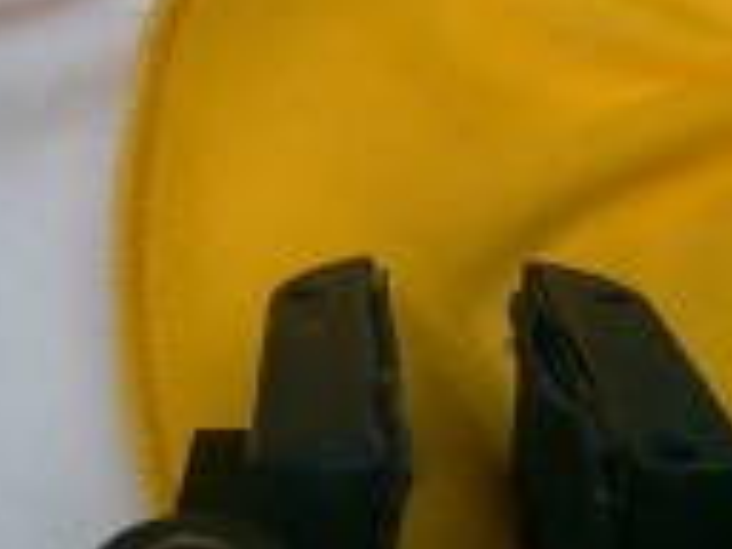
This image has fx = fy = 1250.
the point at (294, 168) depth from viewpoint:
0.108 m
viewer distance to the point at (311, 140):
0.109 m
camera range to the point at (305, 386):
0.081 m
d(the point at (294, 168), the point at (546, 271)):
0.025 m
the point at (723, 231) depth estimate:
0.109 m
the point at (546, 271) camera depth:
0.095 m
